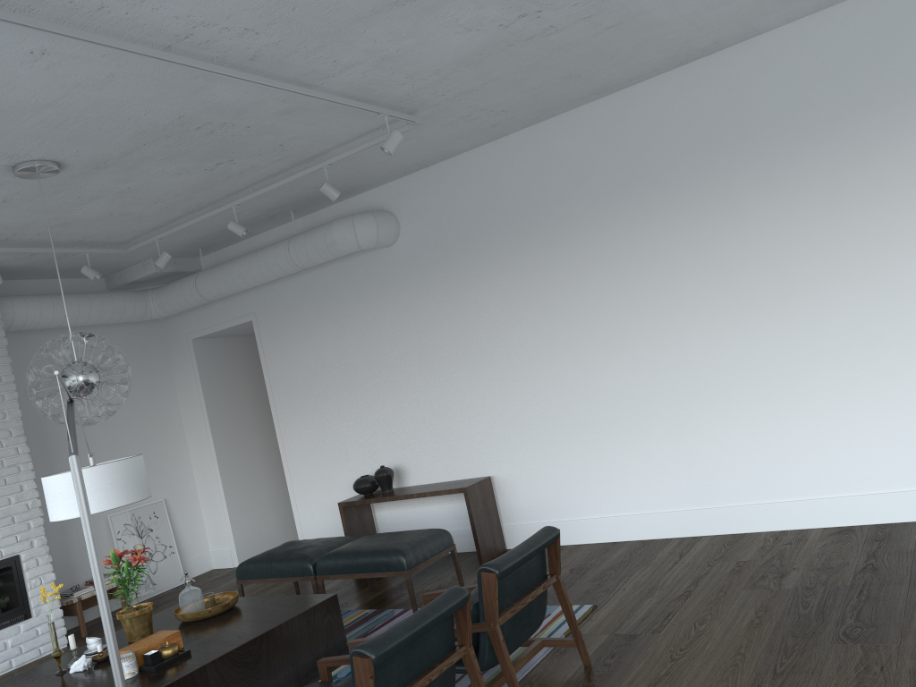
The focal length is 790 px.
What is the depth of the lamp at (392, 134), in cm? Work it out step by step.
Edges: (388, 115), (385, 153)
Physical size ≈ 23.3 cm
Size in pixels = sqrt((388 - 385)^2 + (153 - 115)^2) = 38 px
Depth = focal length * physical size / size in pixels = 790 * 23.3 / 38 = 484.4 cm
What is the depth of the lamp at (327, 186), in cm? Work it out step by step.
Edges: (323, 167), (339, 196)
Physical size ≈ 23.1 cm
Size in pixels = sqrt((339 - 323)^2 + (196 - 167)^2) = 33 px
Depth = focal length * physical size / size in pixels = 790 * 23.1 / 33 = 553.0 cm
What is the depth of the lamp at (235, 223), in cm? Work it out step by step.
Edges: (232, 207), (247, 233)
Physical size ≈ 22.9 cm
Size in pixels = sqrt((247 - 232)^2 + (233 - 207)^2) = 30 px
Depth = focal length * physical size / size in pixels = 790 * 22.9 / 30 = 603.0 cm
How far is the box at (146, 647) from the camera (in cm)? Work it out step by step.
Edges: (121, 654), (178, 630)
Physical size ≈ 32.3 cm
Size in pixels = sqrt((178 - 121)^2 + (654 - 630)^2) = 62 px
Depth = focal length * physical size / size in pixels = 790 * 32.3 / 62 = 411.6 cm
